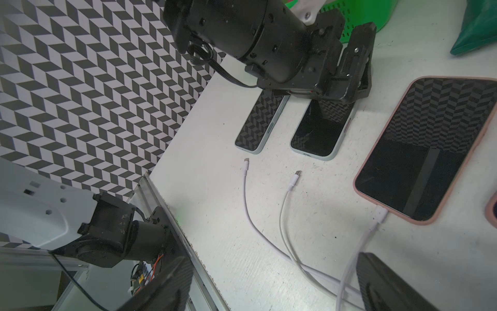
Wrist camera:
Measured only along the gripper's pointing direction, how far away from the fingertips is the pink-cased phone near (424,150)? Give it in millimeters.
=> About 96 millimeters.
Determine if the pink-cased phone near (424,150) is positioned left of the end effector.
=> No.
